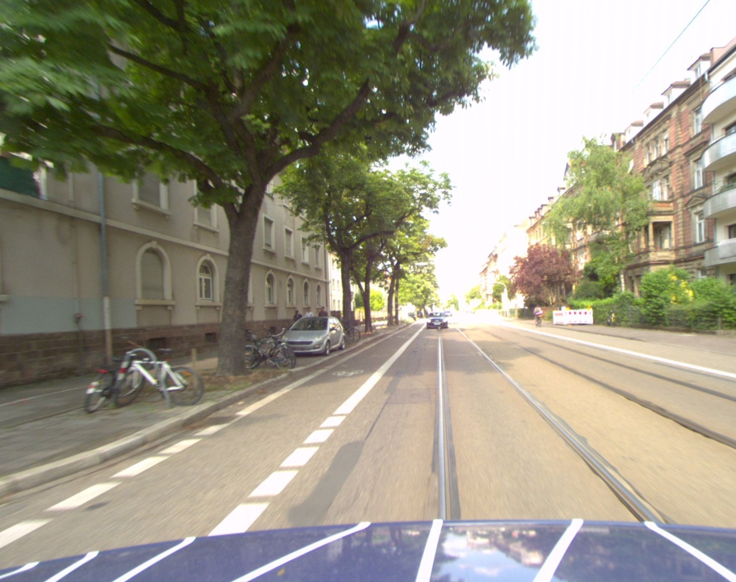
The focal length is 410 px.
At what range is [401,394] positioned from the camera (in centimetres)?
822

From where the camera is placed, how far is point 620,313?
23011 millimetres

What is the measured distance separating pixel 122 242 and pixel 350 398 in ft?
29.5

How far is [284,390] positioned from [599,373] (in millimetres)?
7287

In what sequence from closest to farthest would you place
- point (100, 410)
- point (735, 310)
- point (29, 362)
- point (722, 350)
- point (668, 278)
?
point (100, 410) < point (29, 362) < point (722, 350) < point (735, 310) < point (668, 278)

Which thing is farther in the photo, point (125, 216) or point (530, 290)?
point (530, 290)

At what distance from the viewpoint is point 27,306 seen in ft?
34.5

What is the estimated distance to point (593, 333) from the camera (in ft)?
68.4

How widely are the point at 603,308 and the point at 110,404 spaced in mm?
27201

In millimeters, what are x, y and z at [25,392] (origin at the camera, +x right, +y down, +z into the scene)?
(-7181, 2224, 10219)

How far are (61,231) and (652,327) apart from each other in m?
23.8

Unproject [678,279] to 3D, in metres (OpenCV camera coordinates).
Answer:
(15.64, -0.60, 18.41)

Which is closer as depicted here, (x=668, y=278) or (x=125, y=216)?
(x=125, y=216)

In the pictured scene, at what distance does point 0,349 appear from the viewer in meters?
9.81

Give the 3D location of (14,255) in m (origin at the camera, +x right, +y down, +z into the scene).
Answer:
(-7.32, -0.70, 10.34)

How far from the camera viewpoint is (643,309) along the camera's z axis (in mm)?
19859

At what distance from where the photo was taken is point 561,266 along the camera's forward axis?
41411 millimetres

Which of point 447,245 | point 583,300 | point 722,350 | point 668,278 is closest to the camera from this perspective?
point 722,350

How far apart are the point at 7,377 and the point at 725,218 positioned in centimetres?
3096

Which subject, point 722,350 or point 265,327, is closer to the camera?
point 722,350

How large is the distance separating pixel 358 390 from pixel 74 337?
24.3 feet

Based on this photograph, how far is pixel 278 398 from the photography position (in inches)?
348

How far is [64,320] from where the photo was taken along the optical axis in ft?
37.3
